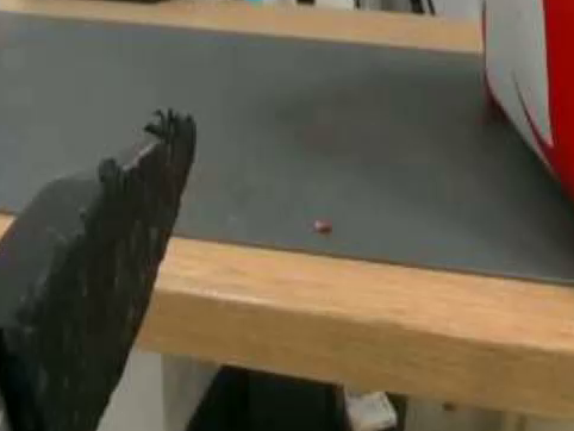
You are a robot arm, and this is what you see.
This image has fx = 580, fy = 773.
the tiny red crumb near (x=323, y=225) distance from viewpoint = 29.3 centimeters
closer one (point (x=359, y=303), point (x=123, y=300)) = Point (x=123, y=300)
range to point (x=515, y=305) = 23.7 centimeters
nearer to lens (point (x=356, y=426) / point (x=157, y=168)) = Point (x=157, y=168)
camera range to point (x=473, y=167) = 34.6 centimeters
